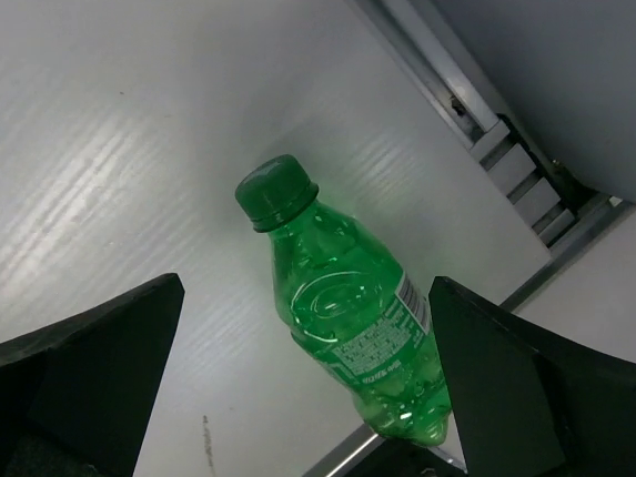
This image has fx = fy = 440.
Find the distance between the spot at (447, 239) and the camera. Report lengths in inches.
9.4 inches.
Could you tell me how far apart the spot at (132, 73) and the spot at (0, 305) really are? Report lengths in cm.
13.0 centimeters.
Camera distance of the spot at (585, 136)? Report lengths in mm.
225 millimeters.
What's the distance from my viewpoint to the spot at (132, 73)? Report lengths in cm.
18.1 centimeters.
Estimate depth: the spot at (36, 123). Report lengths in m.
0.182 meters.
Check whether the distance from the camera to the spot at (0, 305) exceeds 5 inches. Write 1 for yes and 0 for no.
1
